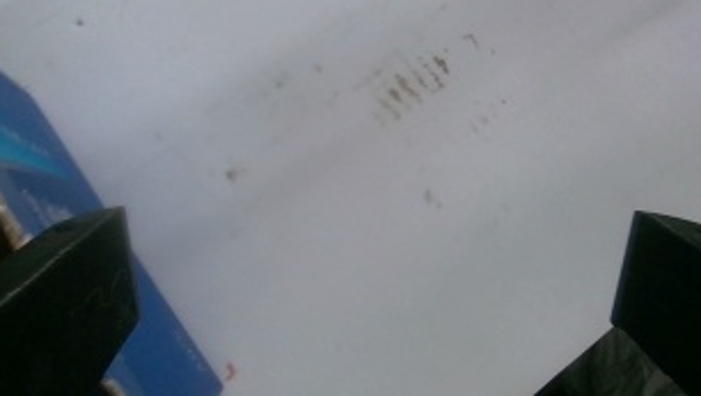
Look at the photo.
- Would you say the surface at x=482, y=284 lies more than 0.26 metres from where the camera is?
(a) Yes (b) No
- (a) Yes
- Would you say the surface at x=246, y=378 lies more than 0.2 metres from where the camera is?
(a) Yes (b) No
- (a) Yes
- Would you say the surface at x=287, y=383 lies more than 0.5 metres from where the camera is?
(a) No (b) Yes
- (a) No
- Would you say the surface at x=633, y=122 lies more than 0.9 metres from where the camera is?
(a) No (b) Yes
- (a) No
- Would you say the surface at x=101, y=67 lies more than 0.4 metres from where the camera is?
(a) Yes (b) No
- (b) No
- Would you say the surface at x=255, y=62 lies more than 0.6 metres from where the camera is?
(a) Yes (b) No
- (b) No
